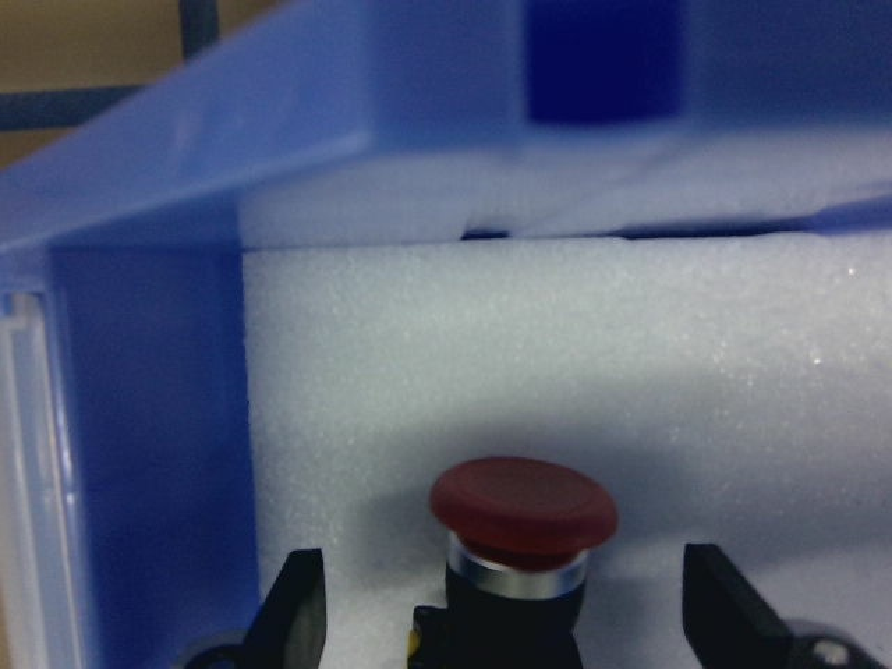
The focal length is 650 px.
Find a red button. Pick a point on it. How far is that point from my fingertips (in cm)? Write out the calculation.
Where the fingertips would meet: at (499, 568), depth ≈ 16.0 cm
Red button: at (521, 512), depth ≈ 12.8 cm
Forward = object depth − fingertip depth = 12.8 − 16.0 = -3.2 cm
Right of the fingertips ≈ 0.2 cm
Down from the fingertips ≈ -2.3 cm
Straight-line distance = √(forward² + right² + down²) = √((-3.2)² + 0.2² + (-2.3)²) = 3.9 cm
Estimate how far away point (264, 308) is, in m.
0.152
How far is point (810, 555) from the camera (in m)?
0.155
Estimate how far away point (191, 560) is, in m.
0.140
